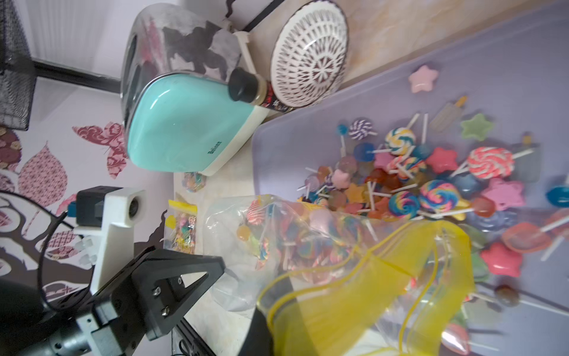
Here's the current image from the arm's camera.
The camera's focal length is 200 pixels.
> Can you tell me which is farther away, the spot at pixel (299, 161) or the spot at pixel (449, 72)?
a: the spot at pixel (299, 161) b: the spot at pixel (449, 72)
a
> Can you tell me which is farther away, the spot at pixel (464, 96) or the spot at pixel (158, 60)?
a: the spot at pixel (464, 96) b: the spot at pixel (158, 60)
b
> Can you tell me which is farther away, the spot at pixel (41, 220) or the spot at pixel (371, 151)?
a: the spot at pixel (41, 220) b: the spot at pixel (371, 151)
a
